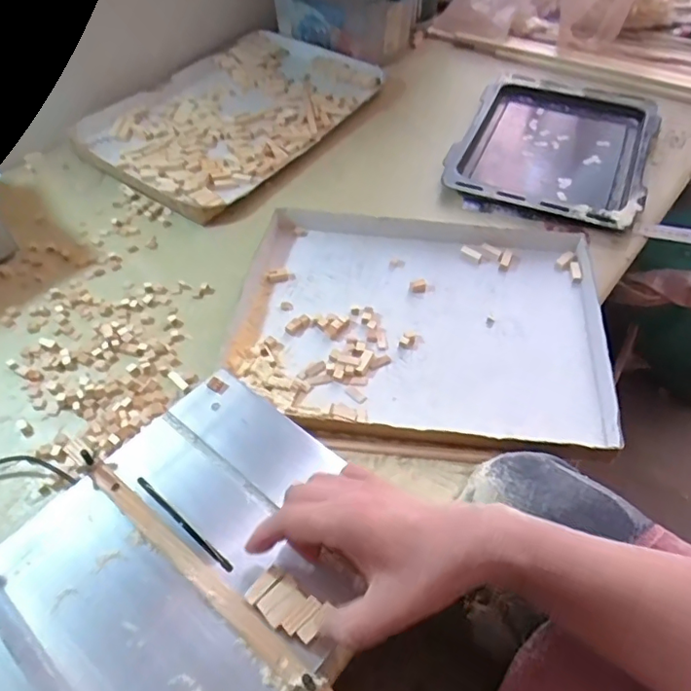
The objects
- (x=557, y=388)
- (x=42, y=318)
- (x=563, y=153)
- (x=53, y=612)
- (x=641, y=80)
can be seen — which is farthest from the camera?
(x=641, y=80)

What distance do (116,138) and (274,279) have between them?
1.337ft

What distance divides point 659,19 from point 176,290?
1.090 meters

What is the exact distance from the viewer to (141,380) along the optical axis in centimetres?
58.7

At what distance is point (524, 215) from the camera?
29.23 inches

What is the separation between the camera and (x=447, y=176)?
2.554ft

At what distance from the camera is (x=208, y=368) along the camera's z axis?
0.597 metres

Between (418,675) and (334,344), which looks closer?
(334,344)

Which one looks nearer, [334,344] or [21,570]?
[21,570]

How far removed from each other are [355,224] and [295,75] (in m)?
0.470

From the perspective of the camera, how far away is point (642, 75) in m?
0.975

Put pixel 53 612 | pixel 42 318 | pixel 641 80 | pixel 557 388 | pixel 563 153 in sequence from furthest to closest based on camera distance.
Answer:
pixel 641 80 → pixel 563 153 → pixel 42 318 → pixel 557 388 → pixel 53 612

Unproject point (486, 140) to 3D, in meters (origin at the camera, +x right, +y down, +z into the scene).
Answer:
(0.217, -0.316, 0.848)

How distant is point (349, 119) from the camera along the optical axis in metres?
0.921

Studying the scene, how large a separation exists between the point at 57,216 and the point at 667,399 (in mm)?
1321

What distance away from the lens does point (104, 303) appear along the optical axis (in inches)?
26.01

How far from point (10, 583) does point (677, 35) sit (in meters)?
1.371

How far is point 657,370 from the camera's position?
4.135 feet

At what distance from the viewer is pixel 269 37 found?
106.6 centimetres

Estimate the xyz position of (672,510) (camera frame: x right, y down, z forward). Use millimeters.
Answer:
(686, 346, 1154)

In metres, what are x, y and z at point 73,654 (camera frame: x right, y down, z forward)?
(-0.170, 0.193, 0.343)

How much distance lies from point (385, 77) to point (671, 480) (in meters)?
1.029

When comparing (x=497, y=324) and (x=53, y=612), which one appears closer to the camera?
(x=53, y=612)
